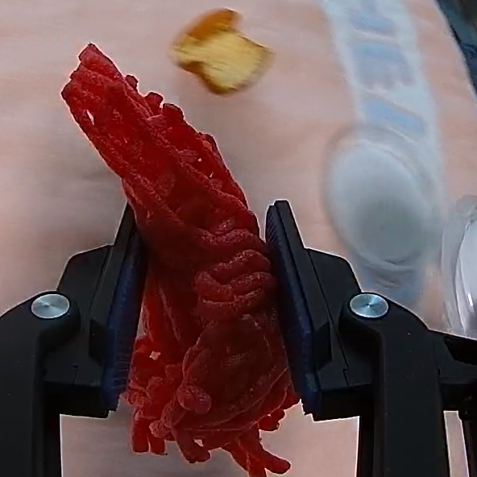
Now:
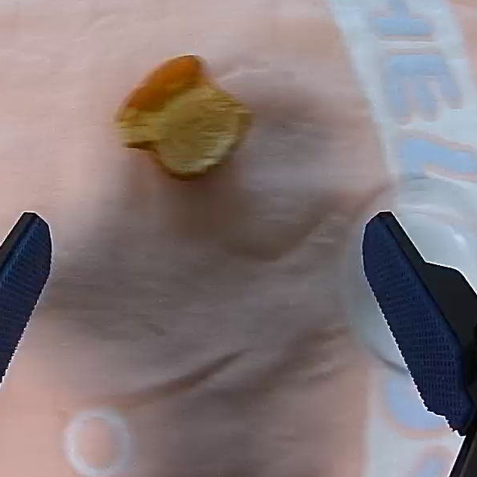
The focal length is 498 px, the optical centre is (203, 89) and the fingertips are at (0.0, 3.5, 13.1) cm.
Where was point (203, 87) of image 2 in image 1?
[234, 34]
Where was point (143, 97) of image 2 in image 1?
[198, 30]
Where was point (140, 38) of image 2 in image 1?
out of view
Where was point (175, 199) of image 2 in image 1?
[213, 106]
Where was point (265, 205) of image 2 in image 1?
[273, 121]
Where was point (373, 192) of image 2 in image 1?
[346, 128]
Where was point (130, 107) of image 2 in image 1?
[189, 35]
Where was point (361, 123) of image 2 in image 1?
[339, 81]
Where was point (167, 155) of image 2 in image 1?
[209, 75]
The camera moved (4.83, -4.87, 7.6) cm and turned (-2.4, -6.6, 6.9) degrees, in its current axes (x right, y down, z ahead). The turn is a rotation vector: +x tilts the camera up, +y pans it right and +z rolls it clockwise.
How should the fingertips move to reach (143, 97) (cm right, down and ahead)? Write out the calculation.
Match in image 1: (198, 30)
Lens distortion: small
Without the rotation = (198, 30) rotated by (2.4, 6.6, -6.9) degrees = (247, 6)
Parallax in x = 247 − 143 = 104 px
Pixels from centre = 247 − 203 = 44 px
Depth = (focal length × move right − pixels from centre × move ahead) ÷ parallax = (498 × 4.83 − 44 × 7.6) ÷ 104 = (2405.34 − 334.4) ÷ 104 = 2070.94 ÷ 104 = 19.9 cm
Right of the camera = (x − centre x) × depth ÷ focal length = (143 − 203) × 19.9 ÷ 498 = -2.4 cm
Down from the camera = (y − centre y) × depth ÷ focal length = (97 − 89) × 19.9 ÷ 498 = 0.3 cm
From the fingertips = (right, down, depth) − fingertips = (-2.4, 0.3, 19.9) − (0.0, 3.5, 13.1) = (-2.4, -3.2, 6.8) cm
Between the fingers? no
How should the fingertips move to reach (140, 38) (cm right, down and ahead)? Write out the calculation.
Match in image 1: out of view, so can't triangulate
Depth by eye ≈ 23.5 cm
Right of the camera = (x − centre x) × depth ÷ focal length = (140 − 203) × 23.5 ÷ 498 = -3.0 cm
Down from the camera = (y − centre y) × depth ÷ focal length = (38 − 89) × 23.5 ÷ 498 = -2.4 cm
From the fingertips = (right, down, depth) − fingertips = (-3.0, -2.4, 23.5) − (0.0, 3.5, 13.1) = (-3.0, -5.9, 10.4) cm
Between the fingers? no
